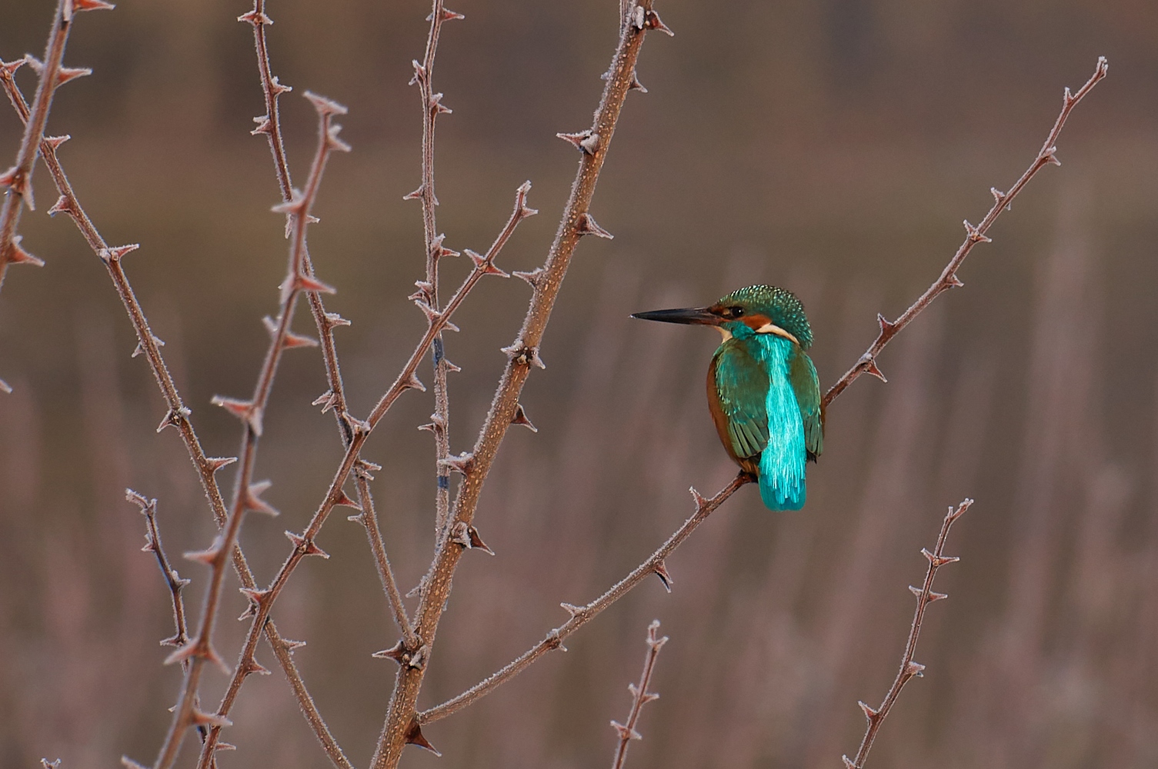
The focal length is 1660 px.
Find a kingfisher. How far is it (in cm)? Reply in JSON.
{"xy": [763, 388], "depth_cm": 84.8}
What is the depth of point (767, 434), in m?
0.820
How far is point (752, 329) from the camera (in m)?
0.907
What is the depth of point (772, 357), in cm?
87.3
